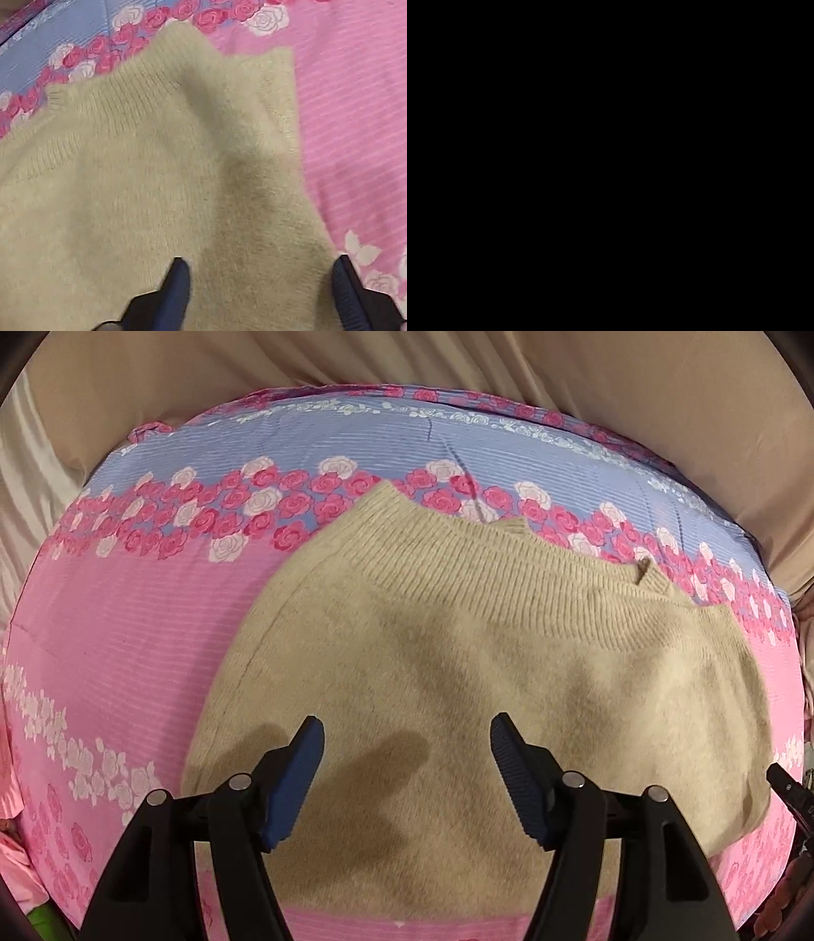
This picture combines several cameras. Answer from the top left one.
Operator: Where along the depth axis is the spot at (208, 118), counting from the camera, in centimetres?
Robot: about 18.8 centimetres
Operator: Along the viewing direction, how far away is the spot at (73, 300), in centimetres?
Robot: about 18.3 centimetres
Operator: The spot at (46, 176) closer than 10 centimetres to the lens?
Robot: no
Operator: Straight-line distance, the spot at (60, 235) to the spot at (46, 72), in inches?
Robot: about 8.8 inches
